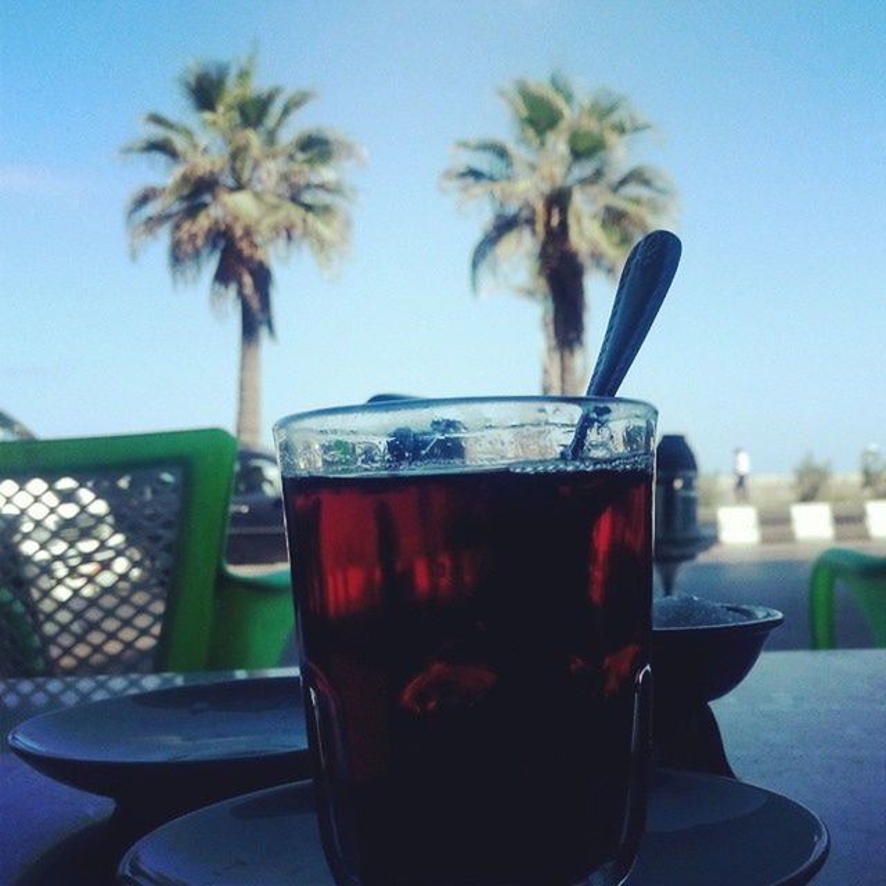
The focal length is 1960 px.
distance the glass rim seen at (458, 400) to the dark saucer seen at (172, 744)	164 mm
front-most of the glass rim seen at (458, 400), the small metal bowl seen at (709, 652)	The glass rim
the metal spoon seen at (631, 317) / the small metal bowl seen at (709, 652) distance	94 mm
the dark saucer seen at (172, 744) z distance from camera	509 mm
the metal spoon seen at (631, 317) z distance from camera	432 mm
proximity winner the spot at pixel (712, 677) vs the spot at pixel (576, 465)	The spot at pixel (576, 465)
